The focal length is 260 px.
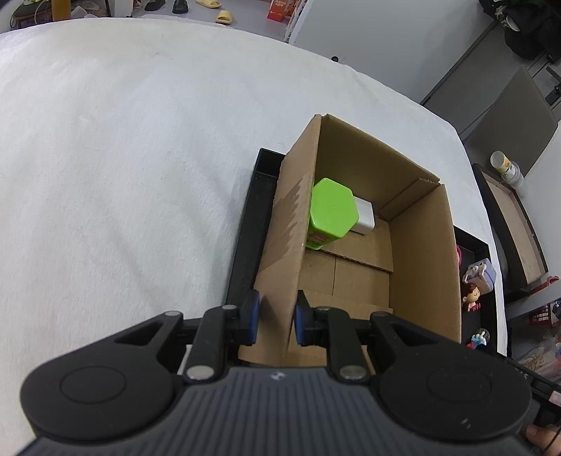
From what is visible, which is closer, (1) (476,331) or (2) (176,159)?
(2) (176,159)

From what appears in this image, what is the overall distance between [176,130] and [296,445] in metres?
0.302

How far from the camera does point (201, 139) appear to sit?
27.1 centimetres

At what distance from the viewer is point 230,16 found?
119.0 cm

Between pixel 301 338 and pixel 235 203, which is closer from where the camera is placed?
pixel 301 338

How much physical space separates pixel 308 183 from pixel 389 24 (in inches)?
56.34

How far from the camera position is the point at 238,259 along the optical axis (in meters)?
0.222

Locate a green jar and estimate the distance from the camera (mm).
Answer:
(331, 214), 203 mm

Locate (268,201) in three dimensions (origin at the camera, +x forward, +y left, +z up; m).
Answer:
(0.257, 0.009, 0.033)

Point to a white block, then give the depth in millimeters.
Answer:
(365,214), 260 millimeters

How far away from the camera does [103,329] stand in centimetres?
16.5

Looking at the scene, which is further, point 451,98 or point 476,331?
point 451,98

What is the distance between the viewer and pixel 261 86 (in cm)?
34.9

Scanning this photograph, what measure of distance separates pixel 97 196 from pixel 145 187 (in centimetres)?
5.0

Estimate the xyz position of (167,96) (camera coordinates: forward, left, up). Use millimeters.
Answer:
(285, 143, 181)

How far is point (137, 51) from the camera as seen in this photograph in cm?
31.1

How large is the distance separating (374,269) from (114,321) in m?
0.251

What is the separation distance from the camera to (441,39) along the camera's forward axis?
2.954 ft

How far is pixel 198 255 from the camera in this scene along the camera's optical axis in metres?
0.217
